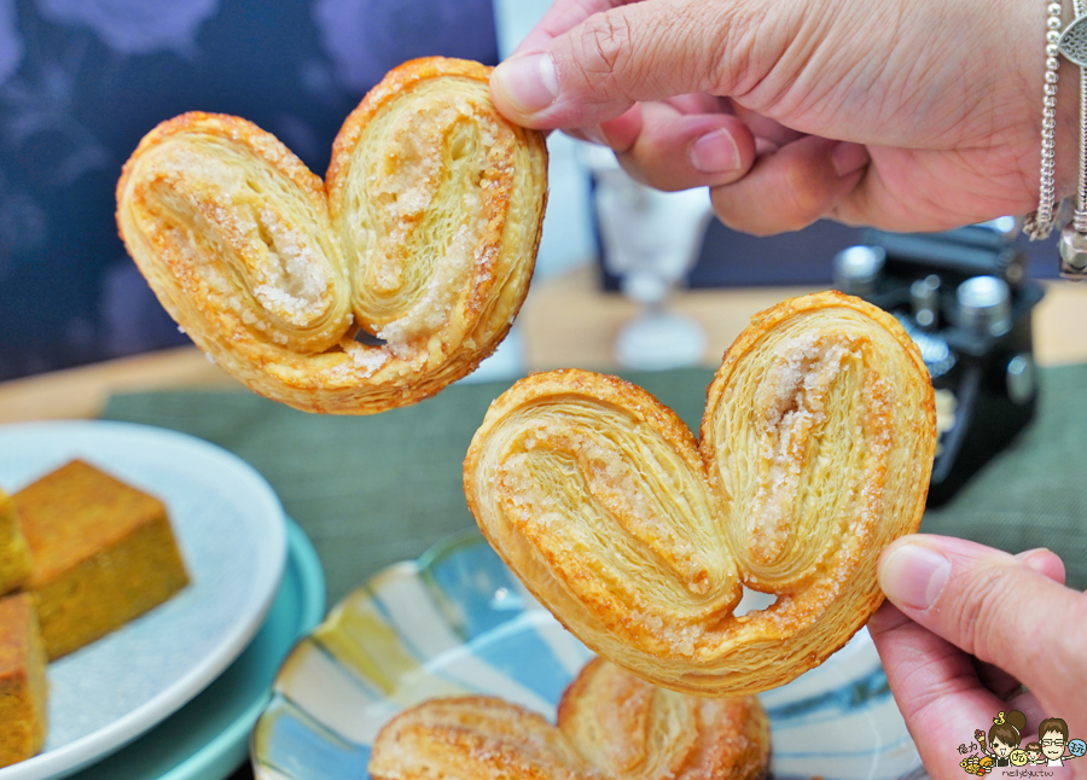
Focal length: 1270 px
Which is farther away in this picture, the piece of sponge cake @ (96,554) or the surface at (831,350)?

the piece of sponge cake @ (96,554)

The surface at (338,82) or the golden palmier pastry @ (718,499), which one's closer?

the golden palmier pastry @ (718,499)

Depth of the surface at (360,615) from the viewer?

0.334 metres

